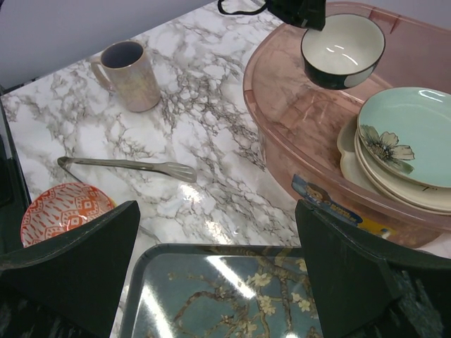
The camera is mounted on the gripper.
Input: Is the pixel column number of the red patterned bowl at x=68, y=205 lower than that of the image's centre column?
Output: yes
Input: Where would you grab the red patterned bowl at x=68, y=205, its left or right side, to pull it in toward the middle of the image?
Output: right
